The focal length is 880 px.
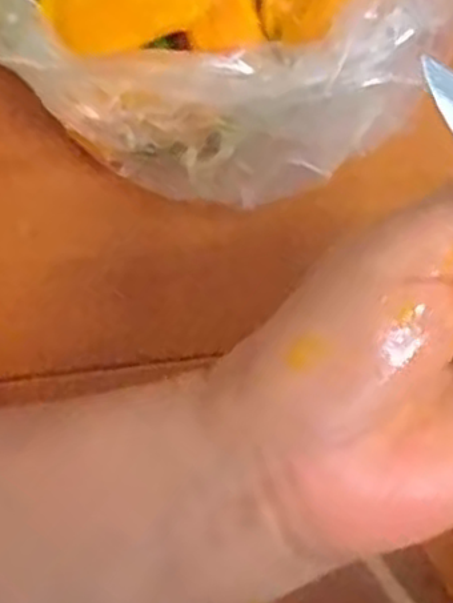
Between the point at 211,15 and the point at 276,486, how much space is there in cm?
22.3

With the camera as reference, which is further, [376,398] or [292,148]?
[292,148]

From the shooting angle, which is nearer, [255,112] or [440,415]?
[440,415]

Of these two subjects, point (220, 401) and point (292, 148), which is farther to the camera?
point (292, 148)

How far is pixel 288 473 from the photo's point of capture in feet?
0.702

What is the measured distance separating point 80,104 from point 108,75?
0.016 metres

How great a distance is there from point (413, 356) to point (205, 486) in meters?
0.061

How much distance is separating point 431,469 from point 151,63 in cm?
19.6

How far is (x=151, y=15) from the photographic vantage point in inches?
14.12

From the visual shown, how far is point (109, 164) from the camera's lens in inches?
14.04

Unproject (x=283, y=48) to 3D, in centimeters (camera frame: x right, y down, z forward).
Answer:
(2.3, -10.5, 35.6)

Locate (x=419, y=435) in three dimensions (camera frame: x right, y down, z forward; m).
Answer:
(0.047, 0.033, 0.217)

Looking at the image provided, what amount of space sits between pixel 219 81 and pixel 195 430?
163mm

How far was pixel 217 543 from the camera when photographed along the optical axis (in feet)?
0.733

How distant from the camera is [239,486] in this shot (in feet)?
0.719

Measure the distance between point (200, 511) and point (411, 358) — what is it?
0.065m

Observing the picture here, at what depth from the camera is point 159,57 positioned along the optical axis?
0.336 metres

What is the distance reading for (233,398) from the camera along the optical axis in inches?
8.65

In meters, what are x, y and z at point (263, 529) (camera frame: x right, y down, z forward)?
(0.009, 0.055, 0.220)

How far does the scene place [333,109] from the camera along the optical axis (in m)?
0.342

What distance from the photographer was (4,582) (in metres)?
0.257
